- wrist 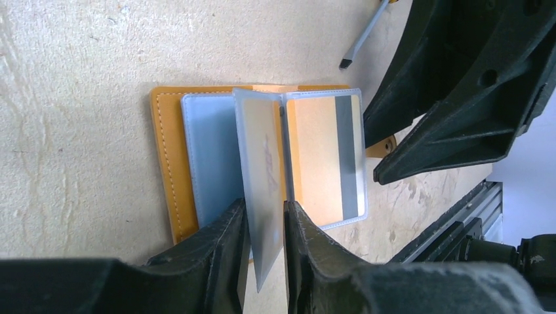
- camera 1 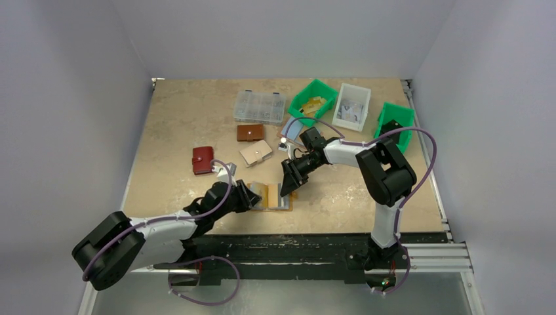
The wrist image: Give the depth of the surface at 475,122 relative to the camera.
Around 16.6 cm.
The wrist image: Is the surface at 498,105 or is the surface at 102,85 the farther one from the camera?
The surface at 498,105 is the farther one.
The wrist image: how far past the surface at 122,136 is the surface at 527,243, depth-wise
Roughly 26.2 cm farther from the camera.
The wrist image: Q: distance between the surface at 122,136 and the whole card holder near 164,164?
2.2 cm or so.
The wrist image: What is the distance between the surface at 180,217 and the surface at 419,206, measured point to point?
roughly 30.4 cm
